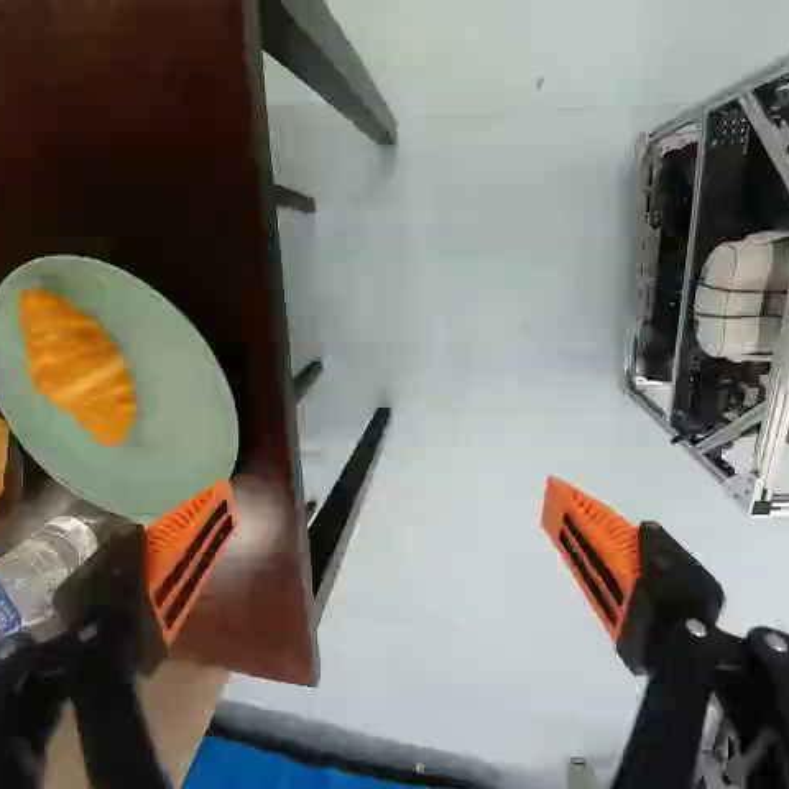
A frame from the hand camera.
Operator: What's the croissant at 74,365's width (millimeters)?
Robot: 69 mm
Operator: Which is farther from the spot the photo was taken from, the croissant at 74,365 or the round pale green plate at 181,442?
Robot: the round pale green plate
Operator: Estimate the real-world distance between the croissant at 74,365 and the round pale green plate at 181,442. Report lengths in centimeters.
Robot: 10.4 cm
